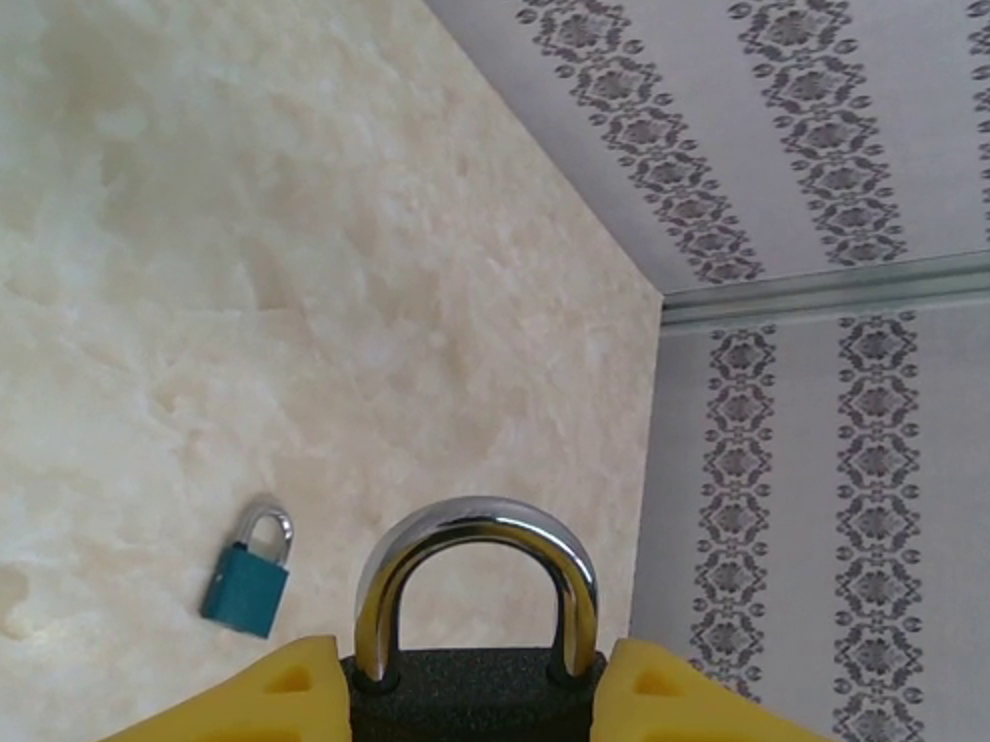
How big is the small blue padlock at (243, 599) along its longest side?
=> Approximately 0.063 meters
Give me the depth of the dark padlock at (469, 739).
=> Approximately 0.085 meters
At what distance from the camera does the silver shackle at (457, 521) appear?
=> Approximately 0.081 meters
